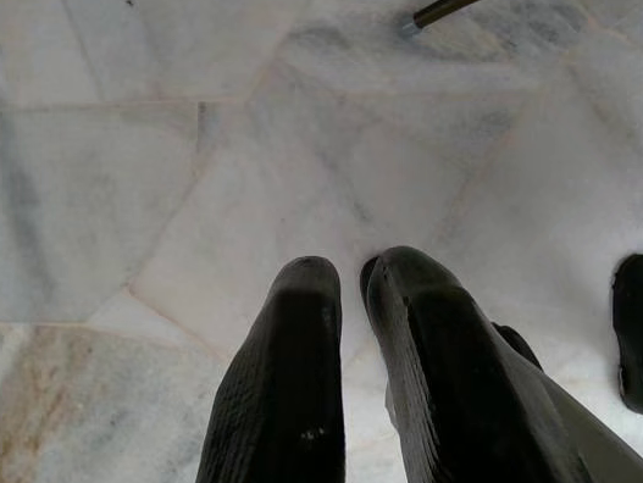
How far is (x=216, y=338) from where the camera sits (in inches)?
27.47

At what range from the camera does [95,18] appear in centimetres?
75.0

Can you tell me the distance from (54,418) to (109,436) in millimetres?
90

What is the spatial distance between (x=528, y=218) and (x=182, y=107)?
1.655ft

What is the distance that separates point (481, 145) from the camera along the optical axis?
0.66 meters

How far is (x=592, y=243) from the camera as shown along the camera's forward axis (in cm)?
63.8

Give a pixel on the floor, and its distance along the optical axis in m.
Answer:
[107, 189], 0.726 m

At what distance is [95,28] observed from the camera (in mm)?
748

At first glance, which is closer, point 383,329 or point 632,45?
point 383,329

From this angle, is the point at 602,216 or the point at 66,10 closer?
the point at 602,216

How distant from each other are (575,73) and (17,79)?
82.3 centimetres

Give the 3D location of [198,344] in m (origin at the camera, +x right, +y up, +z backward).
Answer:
(-0.174, -0.147, -0.701)

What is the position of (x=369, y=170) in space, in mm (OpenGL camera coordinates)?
(65, 96, -676)

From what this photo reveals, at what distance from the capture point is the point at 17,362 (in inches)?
29.13

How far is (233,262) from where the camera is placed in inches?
27.44

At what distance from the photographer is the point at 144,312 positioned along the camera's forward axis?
0.71 metres

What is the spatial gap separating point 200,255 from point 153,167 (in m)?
0.15

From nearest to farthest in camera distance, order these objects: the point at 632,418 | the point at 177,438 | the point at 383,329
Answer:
the point at 383,329, the point at 632,418, the point at 177,438
